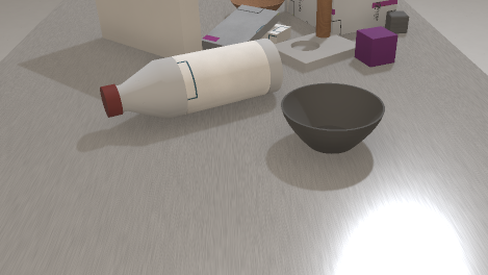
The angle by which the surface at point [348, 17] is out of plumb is 0°.
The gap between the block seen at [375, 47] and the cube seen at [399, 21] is 79 millimetres.
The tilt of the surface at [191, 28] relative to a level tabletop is 90°.
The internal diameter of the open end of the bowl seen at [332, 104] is 89 millimetres.
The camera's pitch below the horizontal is 31°.
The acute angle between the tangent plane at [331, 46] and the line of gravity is 90°.
